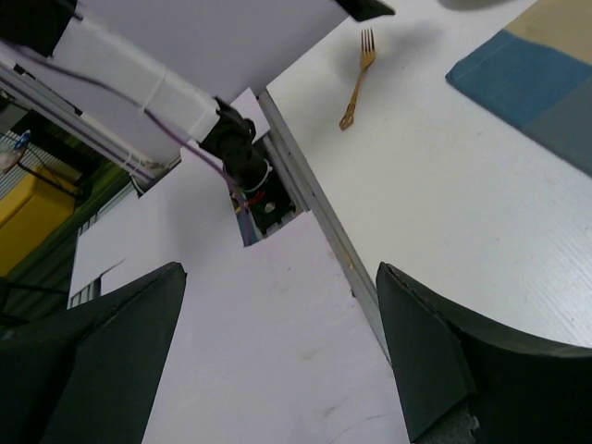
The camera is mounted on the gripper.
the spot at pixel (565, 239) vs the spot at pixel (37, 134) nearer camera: The spot at pixel (565, 239).
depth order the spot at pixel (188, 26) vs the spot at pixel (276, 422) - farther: The spot at pixel (188, 26).
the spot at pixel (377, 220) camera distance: 45.9 centimeters.
